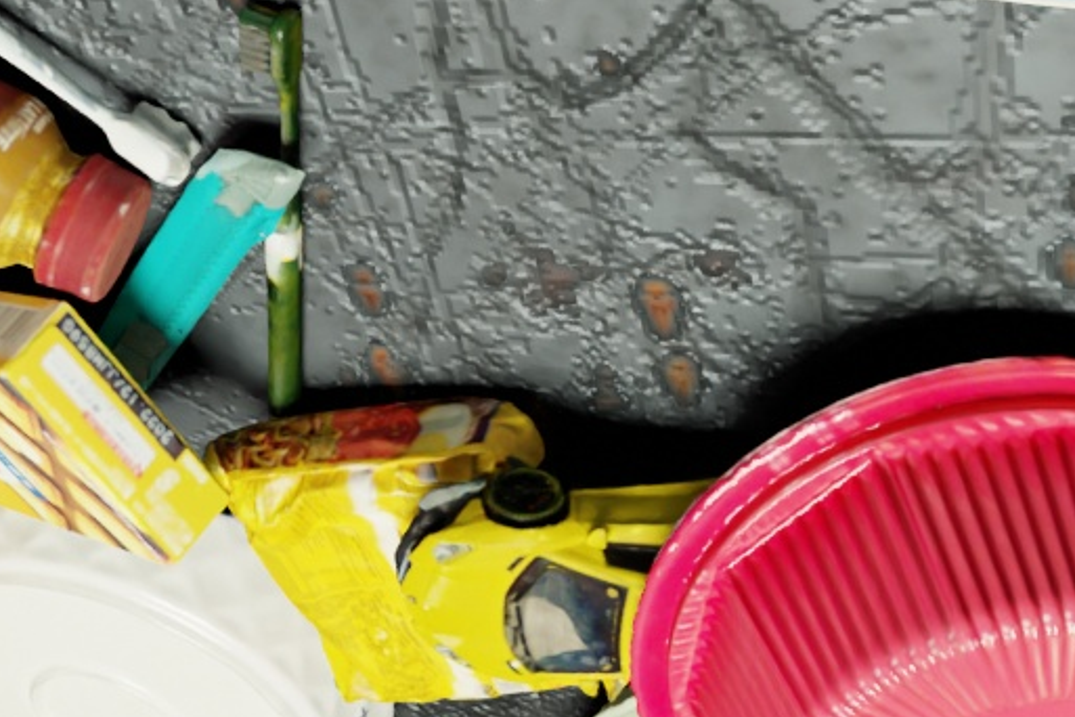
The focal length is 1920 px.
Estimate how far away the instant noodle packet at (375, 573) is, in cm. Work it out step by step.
Edges: (235, 517), (617, 519)
True span across the view: about 12.3 cm
Span in pixels = sqrt((617 - 235)^2 + (519 - 517)^2) = 382 px
Distance = focal length * true span / span in pixels = 1920 * 12.3 / 382 = 61.8 cm
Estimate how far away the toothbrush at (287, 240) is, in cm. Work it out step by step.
Edges: (271, 4), (276, 416)
True span across the view: about 12.3 cm
Span in pixels = sqrt((276 - 271)^2 + (416 - 4)^2) = 412 px
Distance = focal length * true span / span in pixels = 1920 * 12.3 / 412 = 57.3 cm
